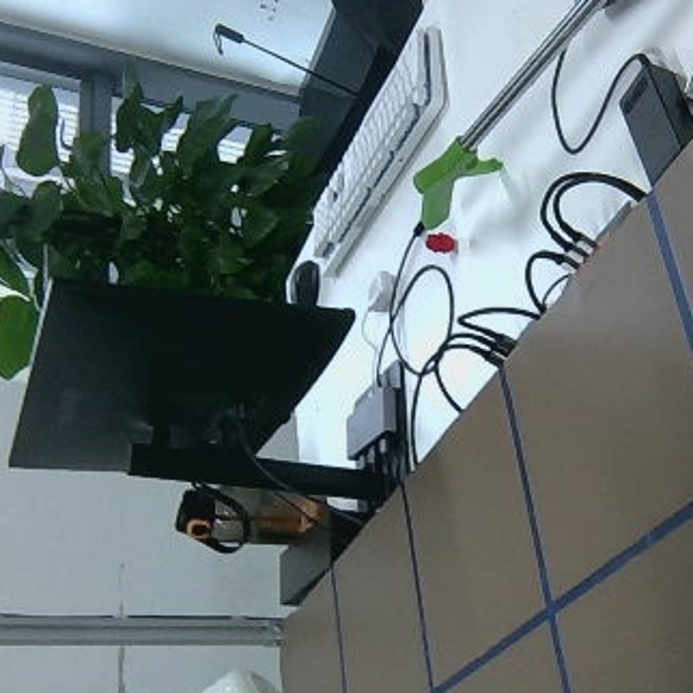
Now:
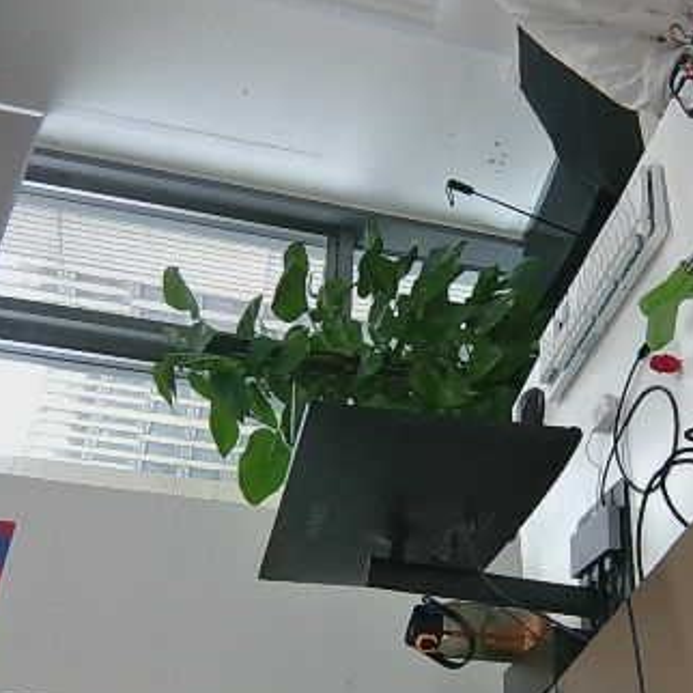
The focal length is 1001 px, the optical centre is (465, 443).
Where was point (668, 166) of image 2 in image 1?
[445, 31]
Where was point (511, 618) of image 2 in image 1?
[285, 502]
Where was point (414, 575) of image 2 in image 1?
[181, 462]
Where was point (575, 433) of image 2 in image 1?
[348, 315]
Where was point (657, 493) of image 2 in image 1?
[431, 377]
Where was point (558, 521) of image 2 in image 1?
[334, 401]
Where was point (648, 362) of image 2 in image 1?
[424, 241]
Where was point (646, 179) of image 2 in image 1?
[423, 44]
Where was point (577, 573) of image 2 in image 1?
[354, 455]
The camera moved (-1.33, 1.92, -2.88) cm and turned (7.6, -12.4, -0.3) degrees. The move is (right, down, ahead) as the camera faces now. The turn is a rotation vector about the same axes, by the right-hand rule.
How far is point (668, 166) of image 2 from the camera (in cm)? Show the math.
Match in image 1: (445, 31)
Lens distortion: small
With the camera's turn undone = (445, 31) rotated by (-7.6, 12.4, 0.3) degrees = (662, 174)
Shift in y = 174 - 166 = 8 px, too small to triangulate
Depth ≈ 135.0 cm
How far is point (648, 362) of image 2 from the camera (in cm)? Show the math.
Match in image 1: (424, 241)
Lens distortion: small
With the camera's turn undone = (424, 241) rotated by (-7.6, 12.4, 0.3) degrees = (642, 375)
Shift in y = 375 - 362 = 13 px
Pixels from centre = 375 - 443 = -68 px
Depth = (focal length × move down - pixels from centre × move ahead) / shift = (1001 × 1.92 - (-68) × (-2.88)) / 13 = (1921.92 - 195.84) / 13 = 1726.08 / 13 = 132.8 cm
